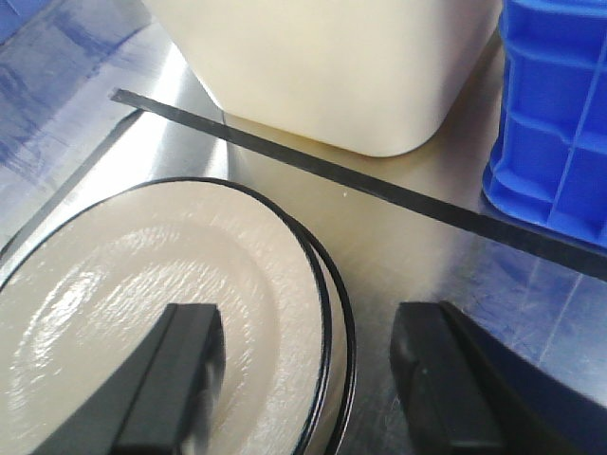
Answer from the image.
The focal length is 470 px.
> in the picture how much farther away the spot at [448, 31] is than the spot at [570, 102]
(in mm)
Around 56 mm
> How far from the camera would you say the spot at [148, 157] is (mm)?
Around 450 mm
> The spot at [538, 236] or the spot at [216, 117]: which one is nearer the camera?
The spot at [538, 236]
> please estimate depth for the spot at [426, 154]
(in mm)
Around 377 mm
